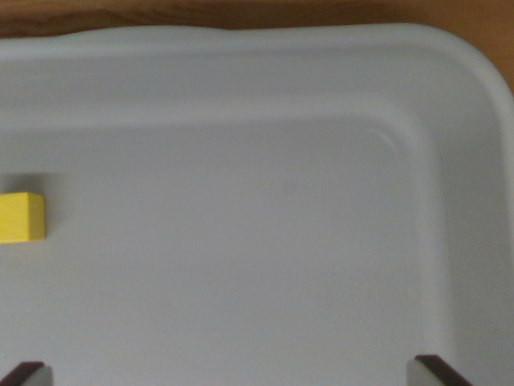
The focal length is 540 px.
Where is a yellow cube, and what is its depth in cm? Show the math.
Pixel: (12, 218)
Endpoints: (11, 194), (13, 243)
Span in the image = √((13 - 11)² + (243 - 194)²) = 49 px
True span ≈ 4.4 cm
Depth = focal length · true span / span in the image = 540 · 4.4 / 49 = 48.5 cm
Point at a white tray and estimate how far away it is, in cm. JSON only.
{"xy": [277, 203], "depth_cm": 53.7}
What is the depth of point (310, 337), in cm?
52.6
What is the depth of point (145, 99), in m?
0.541
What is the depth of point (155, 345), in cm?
52.4
